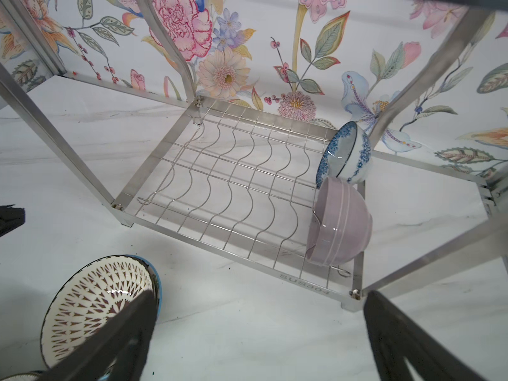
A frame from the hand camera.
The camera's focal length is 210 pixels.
[INFO] range to the lilac bowl near (341, 223): 9.5 inches.
[INFO] fingertip distance (the white lattice bowl near (112, 279)): 11.3 inches.
[INFO] the lilac bowl near (341, 223) lateral displacement: 3.8 inches right.
